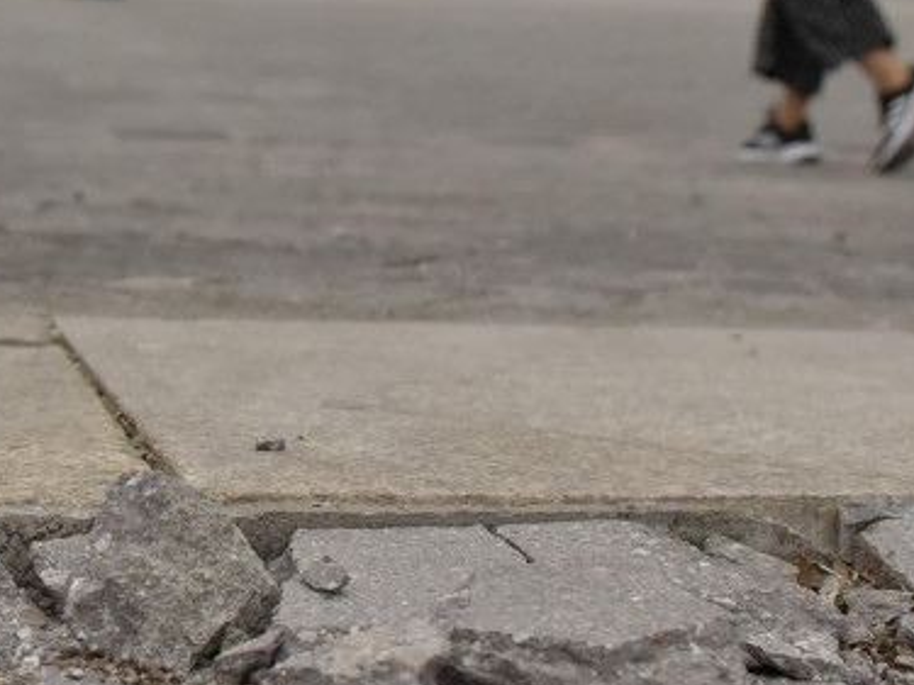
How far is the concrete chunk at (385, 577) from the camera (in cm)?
187.4
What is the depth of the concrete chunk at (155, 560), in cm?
181.2
